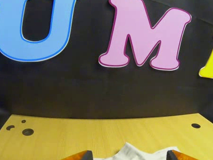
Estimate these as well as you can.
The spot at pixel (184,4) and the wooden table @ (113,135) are 657 mm apart.
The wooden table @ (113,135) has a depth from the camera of 600 mm.
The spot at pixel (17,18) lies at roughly 399 mm from the camera.
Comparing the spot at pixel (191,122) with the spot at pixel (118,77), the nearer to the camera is the spot at pixel (118,77).
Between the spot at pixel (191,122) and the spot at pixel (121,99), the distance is 445 mm.
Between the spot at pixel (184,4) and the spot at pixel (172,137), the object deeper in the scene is the spot at pixel (172,137).
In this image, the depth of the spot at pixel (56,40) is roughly 464 mm.
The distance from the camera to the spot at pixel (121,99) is 611 mm.
